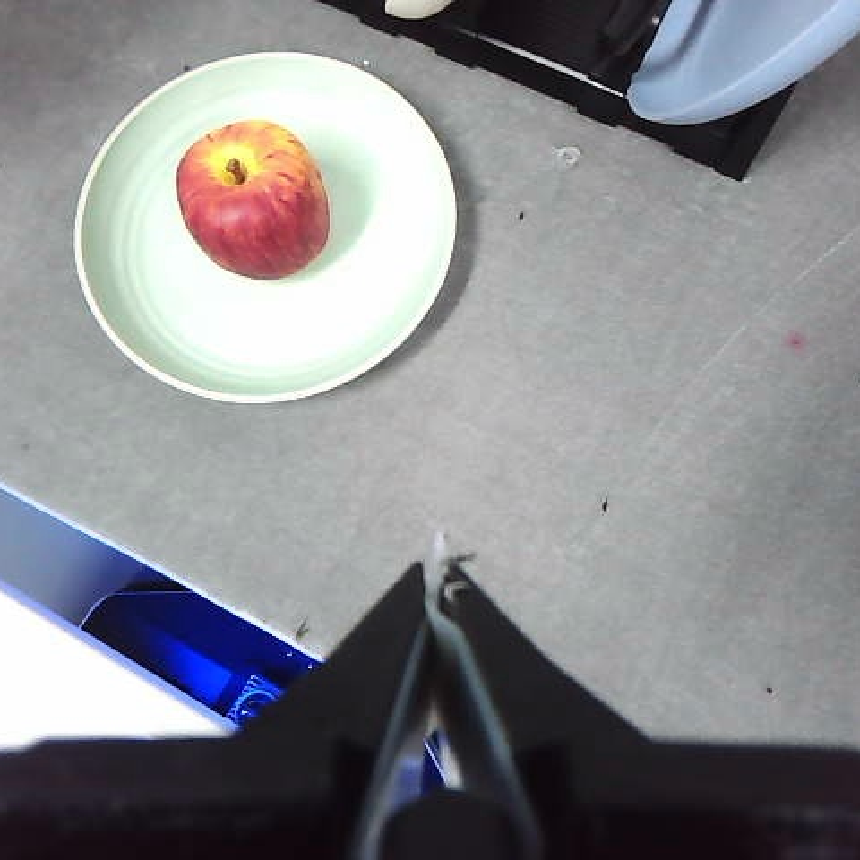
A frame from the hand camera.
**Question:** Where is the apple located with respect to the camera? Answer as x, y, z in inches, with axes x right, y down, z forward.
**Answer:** (-3.4, -4.5, 14.8)

